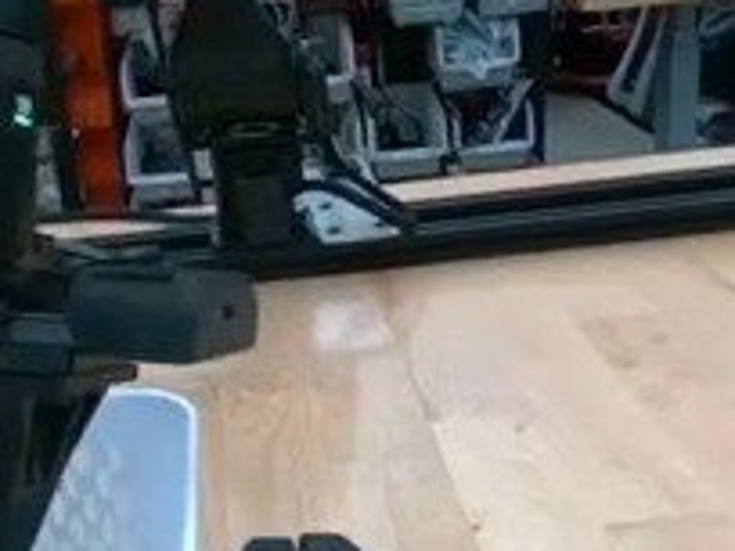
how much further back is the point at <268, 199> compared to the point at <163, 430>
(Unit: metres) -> 0.343 m
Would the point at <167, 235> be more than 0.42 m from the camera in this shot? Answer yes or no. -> yes
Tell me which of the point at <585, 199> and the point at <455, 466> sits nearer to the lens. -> the point at <455, 466>
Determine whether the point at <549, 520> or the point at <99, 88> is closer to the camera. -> the point at <549, 520>
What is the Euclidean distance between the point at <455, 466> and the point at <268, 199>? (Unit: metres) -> 0.272 m
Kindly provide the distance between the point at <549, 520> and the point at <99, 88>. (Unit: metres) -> 1.996 m
